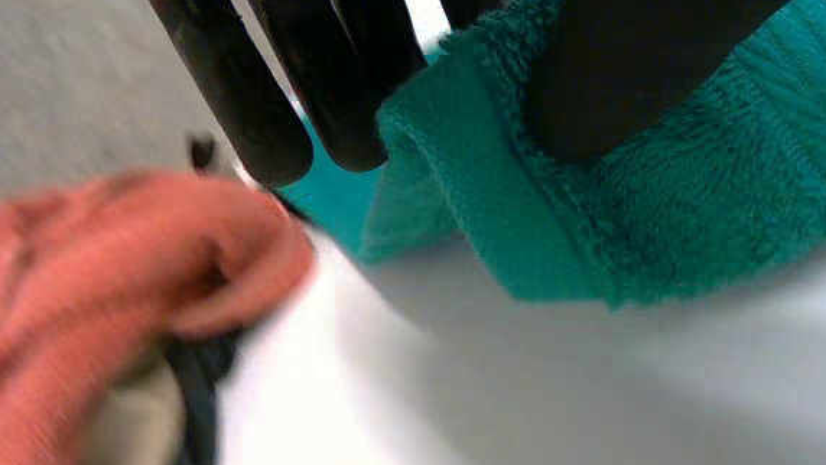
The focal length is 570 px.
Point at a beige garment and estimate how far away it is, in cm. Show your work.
Position in the image: (133, 438)
Edges: (89, 426), (179, 446)
Size in the image = √((179 - 89)² + (446 - 426)²) = 92 px
Physical size ≈ 3.6 cm
Depth = focal length × physical size / size in the image = 570 × 3.6 / 92 = 22.3 cm
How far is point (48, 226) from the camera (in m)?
0.30
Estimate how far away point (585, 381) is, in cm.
15.3
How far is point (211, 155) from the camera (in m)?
0.39
